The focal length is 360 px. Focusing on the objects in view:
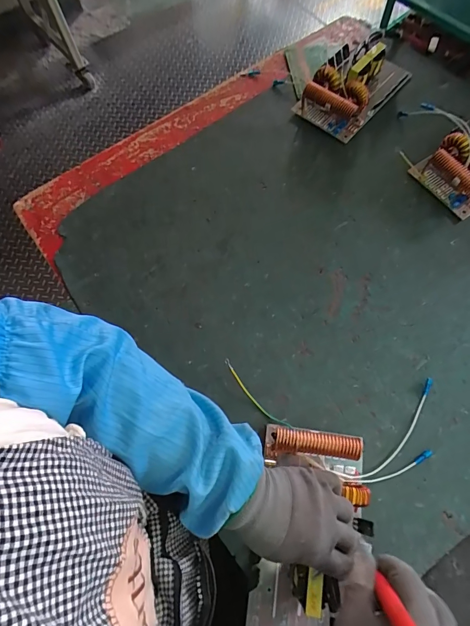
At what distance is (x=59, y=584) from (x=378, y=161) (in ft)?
2.248

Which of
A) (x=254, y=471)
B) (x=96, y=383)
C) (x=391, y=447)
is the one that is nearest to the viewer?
(x=96, y=383)

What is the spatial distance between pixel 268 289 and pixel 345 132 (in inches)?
13.19

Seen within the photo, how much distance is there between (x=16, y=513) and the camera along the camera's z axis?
0.161 metres

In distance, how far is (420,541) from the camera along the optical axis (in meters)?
0.424

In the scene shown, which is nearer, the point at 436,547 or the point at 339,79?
the point at 436,547

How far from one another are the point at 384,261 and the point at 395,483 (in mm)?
314

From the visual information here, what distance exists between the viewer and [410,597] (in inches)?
10.75

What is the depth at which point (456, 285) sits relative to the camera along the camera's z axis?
0.544 m

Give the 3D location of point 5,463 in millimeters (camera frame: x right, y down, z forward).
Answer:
(-108, 71, 168)

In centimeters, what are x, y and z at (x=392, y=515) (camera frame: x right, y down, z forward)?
(19.2, 24.8, 43.5)

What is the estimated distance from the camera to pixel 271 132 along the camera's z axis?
2.080 ft

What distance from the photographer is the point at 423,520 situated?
434 millimetres

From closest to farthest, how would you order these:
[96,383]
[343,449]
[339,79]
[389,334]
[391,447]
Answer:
1. [96,383]
2. [343,449]
3. [391,447]
4. [389,334]
5. [339,79]

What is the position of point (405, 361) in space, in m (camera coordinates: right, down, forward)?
(0.239, 0.068, 0.498)

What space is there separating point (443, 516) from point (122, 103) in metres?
1.611

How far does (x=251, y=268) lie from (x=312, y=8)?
2205 millimetres

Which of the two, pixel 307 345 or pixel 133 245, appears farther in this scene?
pixel 133 245

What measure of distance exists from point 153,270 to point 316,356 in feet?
0.900

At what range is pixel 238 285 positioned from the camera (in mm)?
534

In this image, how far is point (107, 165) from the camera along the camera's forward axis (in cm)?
61.5

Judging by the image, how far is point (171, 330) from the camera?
514mm

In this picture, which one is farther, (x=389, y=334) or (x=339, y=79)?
(x=339, y=79)
